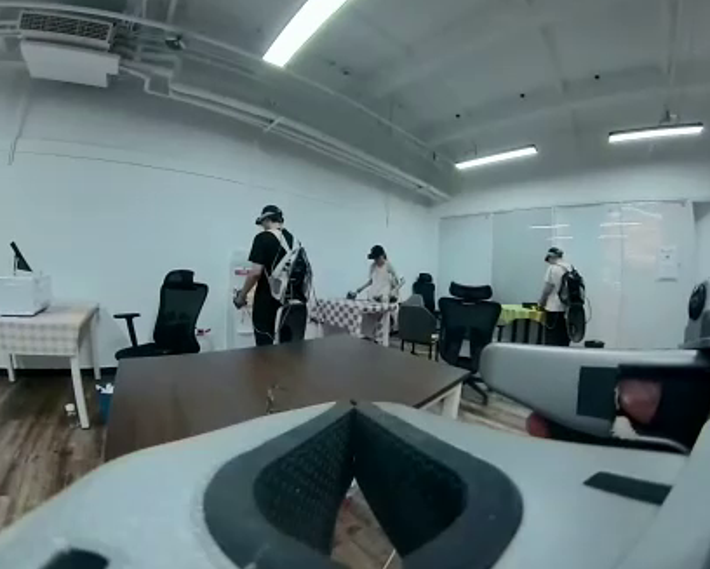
table pixel: (213, 390)
depth to the point at (305, 37): 1.44 meters
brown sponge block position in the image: can't see any brown sponge block
